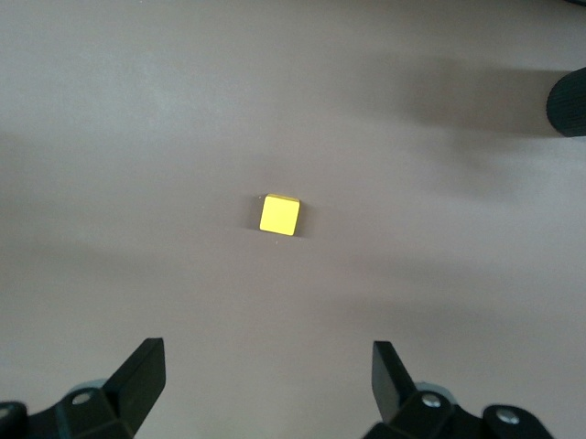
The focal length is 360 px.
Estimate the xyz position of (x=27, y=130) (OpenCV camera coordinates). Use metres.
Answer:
(-0.412, -0.139, 0.539)

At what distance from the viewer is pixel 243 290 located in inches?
22.79

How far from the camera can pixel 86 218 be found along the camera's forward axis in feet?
1.839

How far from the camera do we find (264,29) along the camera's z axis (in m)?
0.514

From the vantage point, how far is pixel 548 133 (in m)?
0.536

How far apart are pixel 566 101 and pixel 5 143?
0.828 m

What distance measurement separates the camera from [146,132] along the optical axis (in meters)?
0.538

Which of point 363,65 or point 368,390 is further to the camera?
point 368,390

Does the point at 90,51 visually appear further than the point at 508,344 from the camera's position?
No

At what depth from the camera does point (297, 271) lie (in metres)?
0.573

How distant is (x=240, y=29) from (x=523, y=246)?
0.552 metres

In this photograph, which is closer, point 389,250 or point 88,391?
point 88,391

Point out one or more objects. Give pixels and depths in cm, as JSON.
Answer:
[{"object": "yellow block", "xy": [279, 215], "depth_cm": 50.8}]

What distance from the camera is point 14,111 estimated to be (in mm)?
534

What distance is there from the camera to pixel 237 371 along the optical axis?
1.977 ft

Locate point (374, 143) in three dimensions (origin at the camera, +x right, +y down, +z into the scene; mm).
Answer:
(121, -119, 540)

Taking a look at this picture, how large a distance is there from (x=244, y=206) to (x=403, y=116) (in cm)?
27.9

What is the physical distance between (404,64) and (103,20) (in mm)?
446
